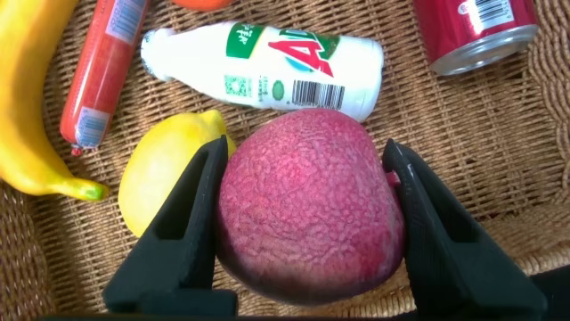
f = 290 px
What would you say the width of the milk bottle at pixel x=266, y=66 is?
4.7 cm
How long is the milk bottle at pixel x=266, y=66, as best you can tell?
14.7 cm
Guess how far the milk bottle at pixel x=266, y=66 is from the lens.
16.2 cm
